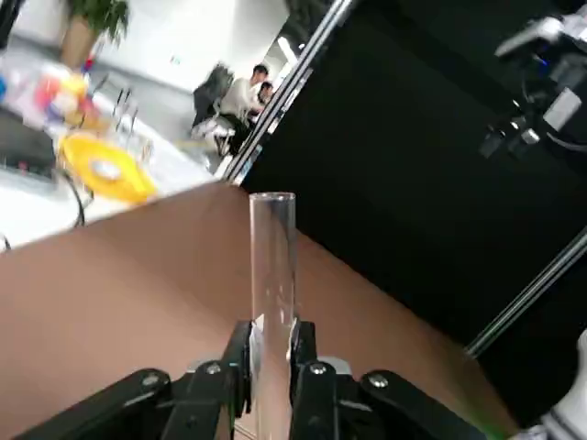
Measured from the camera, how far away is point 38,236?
1.694 ft

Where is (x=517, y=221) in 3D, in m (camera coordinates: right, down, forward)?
(0.781, -0.013, 1.239)

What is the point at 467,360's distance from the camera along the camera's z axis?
1277 millimetres

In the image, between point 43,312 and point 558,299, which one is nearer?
point 43,312

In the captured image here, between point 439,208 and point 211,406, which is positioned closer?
point 211,406

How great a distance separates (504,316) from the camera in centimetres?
130.0

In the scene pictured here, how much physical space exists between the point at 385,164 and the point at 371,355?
69.0 cm

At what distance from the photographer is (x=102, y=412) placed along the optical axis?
8.9 centimetres

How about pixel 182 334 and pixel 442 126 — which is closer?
pixel 182 334

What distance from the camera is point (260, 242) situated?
0.134m

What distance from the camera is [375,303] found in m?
1.180

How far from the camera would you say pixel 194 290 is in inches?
25.05

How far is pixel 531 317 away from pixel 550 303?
0.080m

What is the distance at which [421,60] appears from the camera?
117.4 cm

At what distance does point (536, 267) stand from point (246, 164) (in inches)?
43.82

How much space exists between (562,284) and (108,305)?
1.402 metres

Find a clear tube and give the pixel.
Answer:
(272, 276)

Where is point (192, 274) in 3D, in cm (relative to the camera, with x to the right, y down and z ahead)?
(-19.5, 9.4, 67.4)
